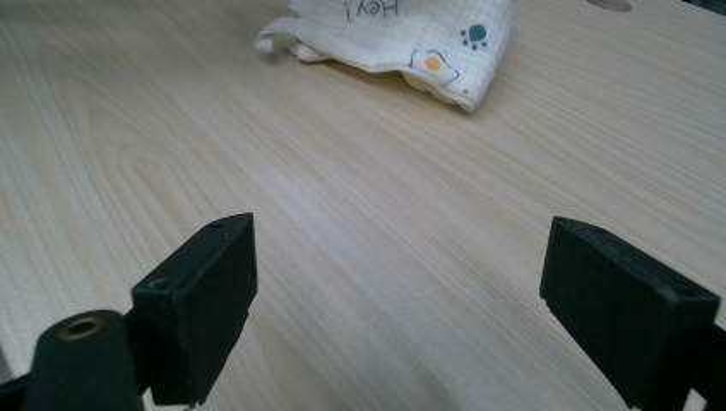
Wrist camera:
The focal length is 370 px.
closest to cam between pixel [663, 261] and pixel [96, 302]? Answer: pixel [96, 302]
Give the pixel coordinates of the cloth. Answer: [403, 40]
